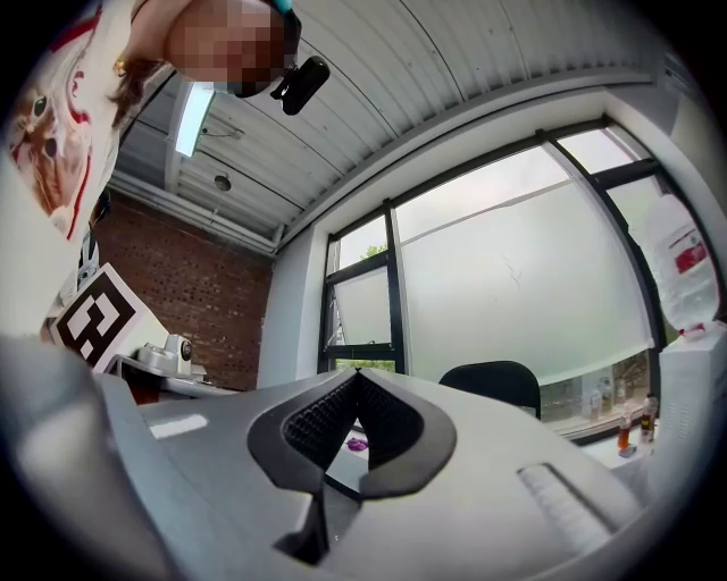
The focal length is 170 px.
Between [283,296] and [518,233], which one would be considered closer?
[518,233]

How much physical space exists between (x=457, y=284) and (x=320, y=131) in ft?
5.629

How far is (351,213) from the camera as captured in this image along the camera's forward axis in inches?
72.22

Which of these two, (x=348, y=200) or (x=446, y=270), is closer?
(x=446, y=270)

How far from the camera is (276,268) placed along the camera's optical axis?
97.40 inches

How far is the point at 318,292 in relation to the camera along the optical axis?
181.1 centimetres

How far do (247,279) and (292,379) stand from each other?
5.196ft

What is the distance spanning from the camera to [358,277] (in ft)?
5.663

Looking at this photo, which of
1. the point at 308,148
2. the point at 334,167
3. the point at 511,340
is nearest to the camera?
the point at 511,340

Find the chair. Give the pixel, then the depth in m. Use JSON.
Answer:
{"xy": [499, 380], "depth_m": 0.500}

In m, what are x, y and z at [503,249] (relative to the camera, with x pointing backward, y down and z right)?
(-0.906, -0.241, 0.899)

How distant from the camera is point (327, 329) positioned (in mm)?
1688

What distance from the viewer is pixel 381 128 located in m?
1.218

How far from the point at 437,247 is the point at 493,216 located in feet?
1.540

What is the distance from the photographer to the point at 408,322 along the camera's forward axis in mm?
1221

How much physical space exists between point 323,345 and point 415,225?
1427 millimetres

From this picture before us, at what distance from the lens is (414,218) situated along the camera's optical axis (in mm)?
1470

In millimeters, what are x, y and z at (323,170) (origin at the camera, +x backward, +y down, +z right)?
(-1607, -1236, -421)
